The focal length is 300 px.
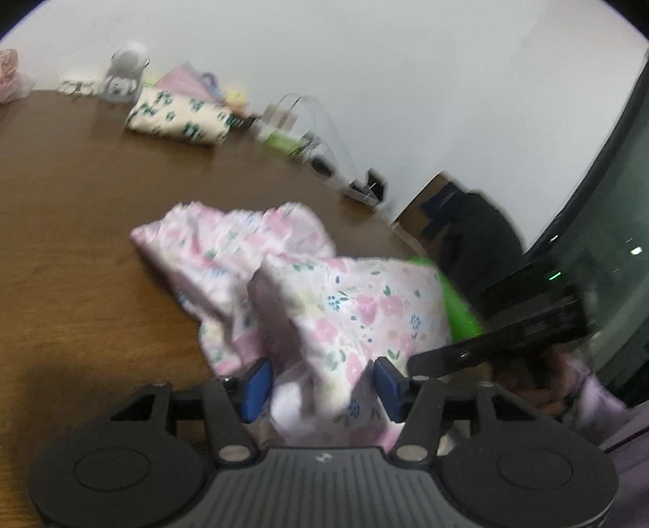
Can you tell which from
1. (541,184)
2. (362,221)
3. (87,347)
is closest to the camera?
(87,347)

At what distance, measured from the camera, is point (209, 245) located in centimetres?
19.7

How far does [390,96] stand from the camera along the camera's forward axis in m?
0.845

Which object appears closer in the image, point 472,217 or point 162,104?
point 162,104

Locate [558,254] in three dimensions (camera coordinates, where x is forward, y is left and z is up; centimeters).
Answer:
(97.9, -97.7, 16.5)

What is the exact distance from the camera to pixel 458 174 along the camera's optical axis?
3.995 feet

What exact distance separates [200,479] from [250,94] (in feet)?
2.691

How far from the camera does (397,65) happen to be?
753mm

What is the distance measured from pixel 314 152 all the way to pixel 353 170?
14.06 inches

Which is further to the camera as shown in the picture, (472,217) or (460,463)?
(472,217)

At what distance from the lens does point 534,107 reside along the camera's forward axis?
915 mm

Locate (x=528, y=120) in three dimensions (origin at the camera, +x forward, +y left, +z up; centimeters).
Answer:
(95.3, -91.2, 77.6)

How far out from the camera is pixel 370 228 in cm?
53.9

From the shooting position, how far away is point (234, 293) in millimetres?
180

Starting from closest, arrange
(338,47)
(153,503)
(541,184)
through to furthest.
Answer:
1. (153,503)
2. (338,47)
3. (541,184)

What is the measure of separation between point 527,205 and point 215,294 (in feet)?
4.330

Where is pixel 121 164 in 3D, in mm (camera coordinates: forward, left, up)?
(266, 235, 150)

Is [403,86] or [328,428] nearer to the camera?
[328,428]

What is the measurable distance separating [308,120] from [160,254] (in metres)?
0.786

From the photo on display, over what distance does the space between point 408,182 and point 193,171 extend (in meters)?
1.112

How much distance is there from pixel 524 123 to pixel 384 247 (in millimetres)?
1150

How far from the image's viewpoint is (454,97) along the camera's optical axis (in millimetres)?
975

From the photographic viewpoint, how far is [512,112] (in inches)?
39.06
